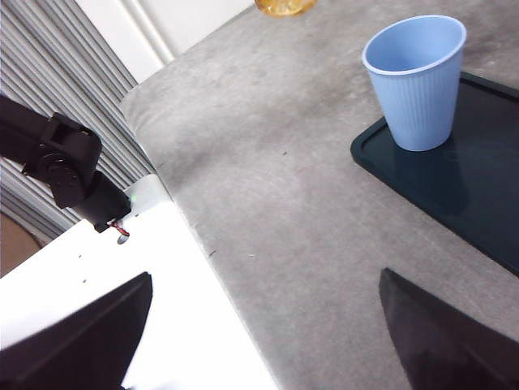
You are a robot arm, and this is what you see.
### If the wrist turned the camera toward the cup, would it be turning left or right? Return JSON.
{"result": "right"}

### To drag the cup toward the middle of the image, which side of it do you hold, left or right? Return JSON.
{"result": "left"}

